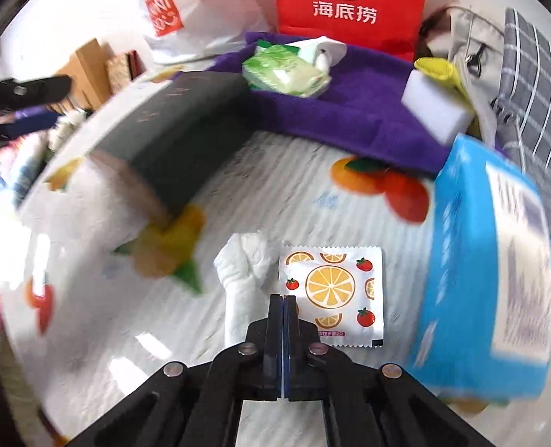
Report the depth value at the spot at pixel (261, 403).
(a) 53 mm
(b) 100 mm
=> b
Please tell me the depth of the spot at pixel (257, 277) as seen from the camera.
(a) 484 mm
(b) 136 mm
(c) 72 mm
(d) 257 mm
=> b
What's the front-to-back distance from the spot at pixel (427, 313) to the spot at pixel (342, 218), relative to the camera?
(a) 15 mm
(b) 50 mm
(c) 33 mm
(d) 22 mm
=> b
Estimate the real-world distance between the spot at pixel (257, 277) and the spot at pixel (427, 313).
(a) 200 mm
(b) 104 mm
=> b
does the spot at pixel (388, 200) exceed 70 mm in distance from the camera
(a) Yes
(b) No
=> a
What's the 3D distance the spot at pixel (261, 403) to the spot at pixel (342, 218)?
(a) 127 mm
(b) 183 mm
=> a
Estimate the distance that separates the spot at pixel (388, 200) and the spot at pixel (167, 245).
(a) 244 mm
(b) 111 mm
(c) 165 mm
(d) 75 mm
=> c
